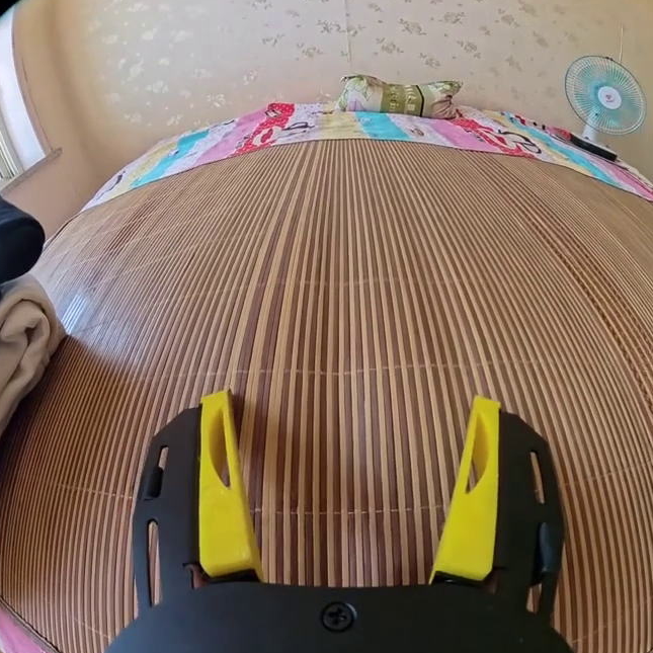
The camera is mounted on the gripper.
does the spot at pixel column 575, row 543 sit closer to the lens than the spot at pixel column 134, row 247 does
Yes.
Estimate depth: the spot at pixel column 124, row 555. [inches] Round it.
4
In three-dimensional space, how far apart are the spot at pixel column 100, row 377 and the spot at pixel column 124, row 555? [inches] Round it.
6
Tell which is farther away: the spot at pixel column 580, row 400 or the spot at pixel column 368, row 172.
spot at pixel column 368, row 172
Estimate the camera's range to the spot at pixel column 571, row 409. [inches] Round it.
6
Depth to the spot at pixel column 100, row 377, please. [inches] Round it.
8
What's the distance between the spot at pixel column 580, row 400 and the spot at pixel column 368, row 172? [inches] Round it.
17
